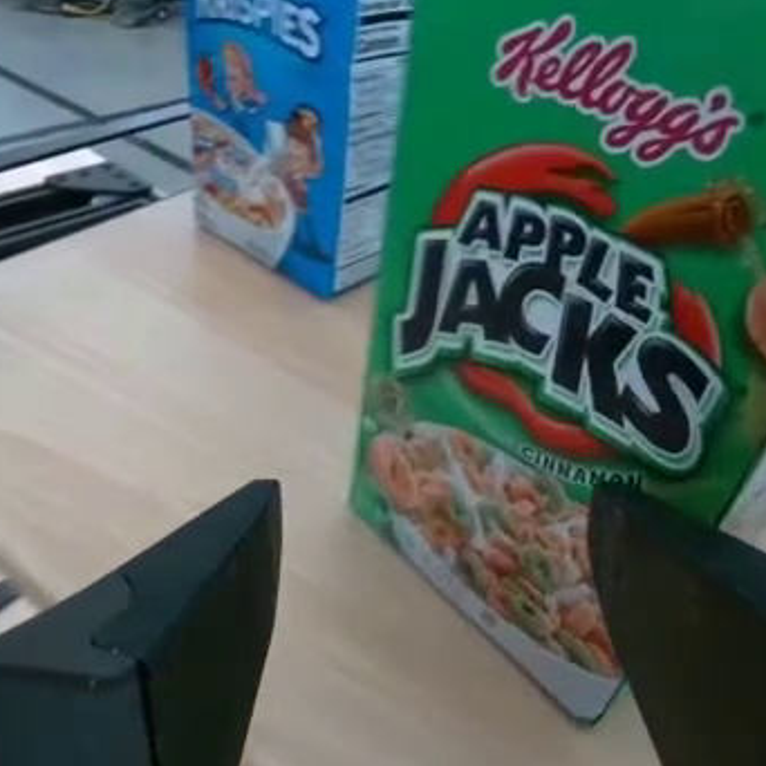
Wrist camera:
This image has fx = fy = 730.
gripper advance to level with the blue box @ [299, 45] = 12.8 cm.
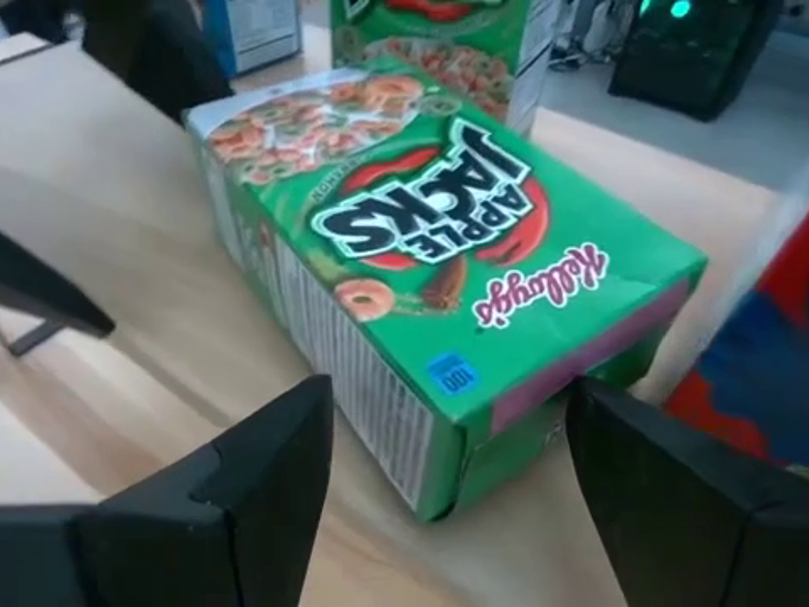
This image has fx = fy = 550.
gripper advance to level with the green cereal box @ [464, 280] = 0.7 cm.
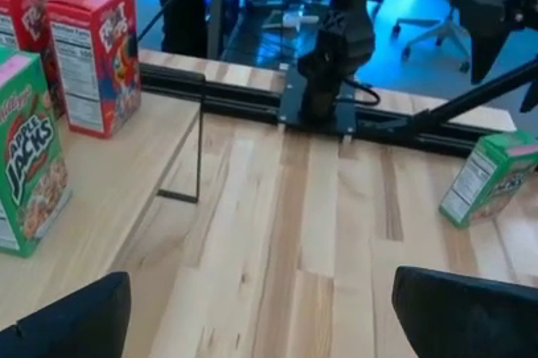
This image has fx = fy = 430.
gripper advance to level with the red box @ [91, 8] = 25.5 cm.
